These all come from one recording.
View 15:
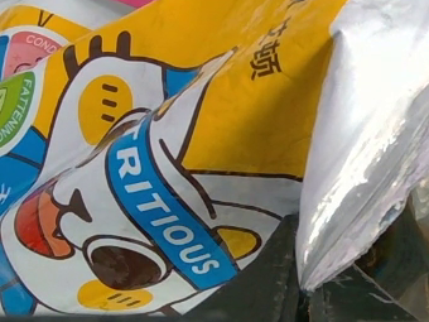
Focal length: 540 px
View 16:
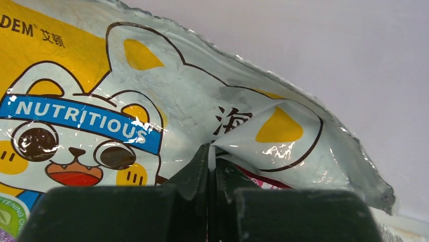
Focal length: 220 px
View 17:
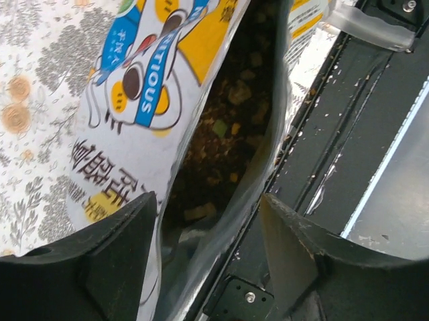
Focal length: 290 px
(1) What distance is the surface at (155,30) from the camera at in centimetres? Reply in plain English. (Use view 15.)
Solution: That's 18.3 cm.
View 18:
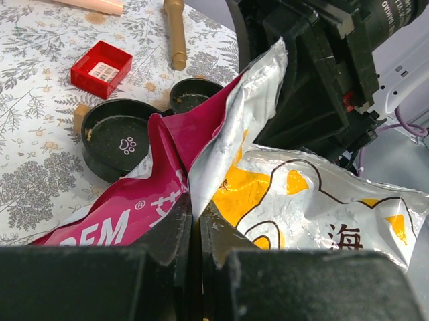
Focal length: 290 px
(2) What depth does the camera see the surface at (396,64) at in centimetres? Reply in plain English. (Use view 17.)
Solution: Around 38.4 cm.
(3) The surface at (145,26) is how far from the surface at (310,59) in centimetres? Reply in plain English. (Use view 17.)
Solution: approx 25.2 cm
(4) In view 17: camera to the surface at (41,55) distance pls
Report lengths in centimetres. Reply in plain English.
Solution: The depth is 38.2 cm.
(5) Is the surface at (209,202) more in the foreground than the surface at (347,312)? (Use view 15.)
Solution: No.
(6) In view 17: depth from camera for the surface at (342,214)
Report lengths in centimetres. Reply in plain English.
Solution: It's 40.0 cm away.
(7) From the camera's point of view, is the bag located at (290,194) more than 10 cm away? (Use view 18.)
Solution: Yes.
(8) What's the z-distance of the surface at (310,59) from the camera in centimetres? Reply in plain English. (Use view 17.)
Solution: About 38.7 cm from the camera.
